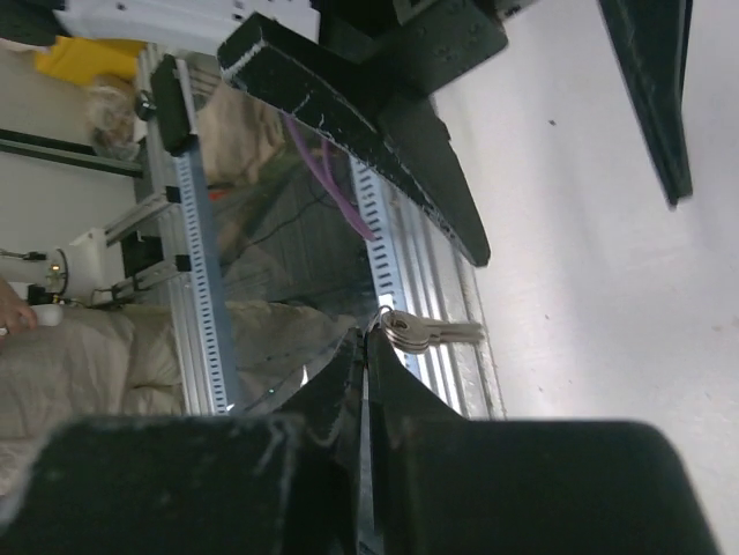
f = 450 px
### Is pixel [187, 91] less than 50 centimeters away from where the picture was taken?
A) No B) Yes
A

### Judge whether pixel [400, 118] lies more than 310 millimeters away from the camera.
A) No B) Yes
A

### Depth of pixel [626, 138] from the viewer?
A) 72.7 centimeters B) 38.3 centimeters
B

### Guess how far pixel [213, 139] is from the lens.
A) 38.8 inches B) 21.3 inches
A

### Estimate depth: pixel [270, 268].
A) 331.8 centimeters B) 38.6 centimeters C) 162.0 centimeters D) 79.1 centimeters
C

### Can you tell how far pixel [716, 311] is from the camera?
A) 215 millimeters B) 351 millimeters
B

